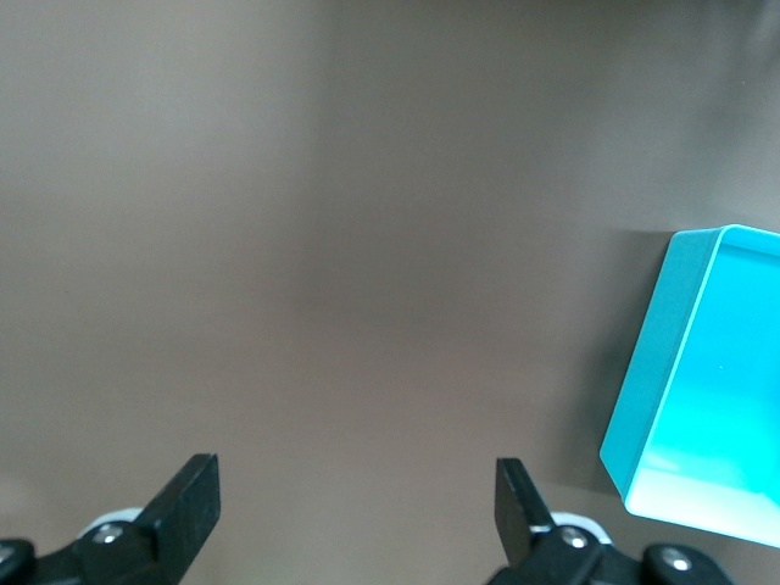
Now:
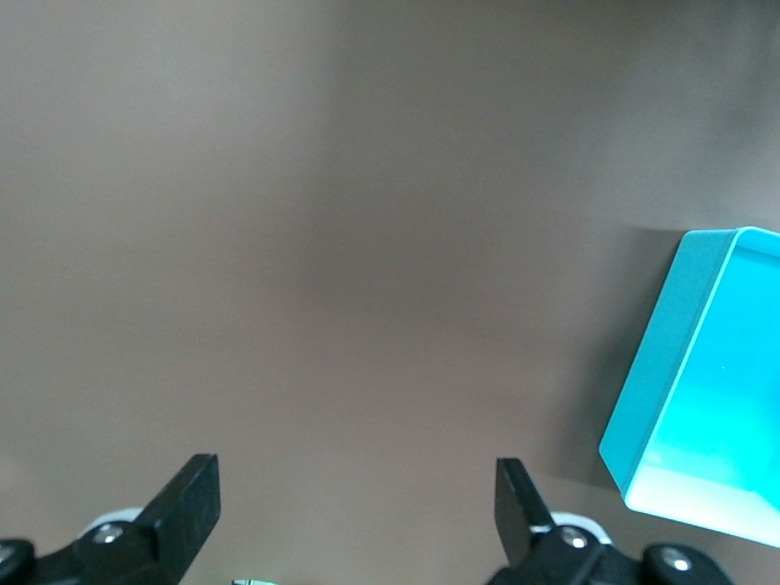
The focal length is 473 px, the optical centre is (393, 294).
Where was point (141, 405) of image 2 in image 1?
[143, 423]
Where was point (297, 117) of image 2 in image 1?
[285, 137]
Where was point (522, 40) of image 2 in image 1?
[500, 53]
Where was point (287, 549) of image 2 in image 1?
[290, 564]
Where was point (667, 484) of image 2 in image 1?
[670, 488]
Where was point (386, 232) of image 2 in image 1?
[376, 244]
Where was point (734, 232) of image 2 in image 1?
[718, 230]
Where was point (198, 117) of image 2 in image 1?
[189, 141]
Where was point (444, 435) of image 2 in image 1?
[442, 445]
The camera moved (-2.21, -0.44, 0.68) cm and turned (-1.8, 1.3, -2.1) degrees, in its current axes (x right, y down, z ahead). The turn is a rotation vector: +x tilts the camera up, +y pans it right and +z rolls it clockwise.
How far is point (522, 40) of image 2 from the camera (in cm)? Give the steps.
Match in image 1: (500, 53)
Lens distortion: small
With the camera's turn undone = (500, 53) rotated by (1.8, -1.3, 2.1) degrees = (500, 39)
Shift in x = 500 - 522 = -22 px
Pixels from centre = 500 - 393 = 107 px
Depth = (focal length × move right - pixels from centre × move ahead) / shift = (473 × (-2.21) - 107 × 0.68) / (-22) = (-1045.33 - 72.76) / (-22) = -1118.09 / (-22) = 50.8 cm
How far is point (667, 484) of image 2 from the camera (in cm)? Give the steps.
Match in image 1: (670, 488)
Lens distortion: small
With the camera's turn undone = (670, 488) rotated by (1.8, -1.3, 2.1) degrees = (646, 478)
Shift in x = 646 - 667 = -21 px
Pixels from centre = 646 - 393 = 253 px
Depth = (focal length × move right - pixels from centre × move ahead) / shift = (473 × (-2.21) - 253 × 0.68) / (-21) = (-1045.33 - 172.04) / (-21) = -1217.37 / (-21) = 58.0 cm
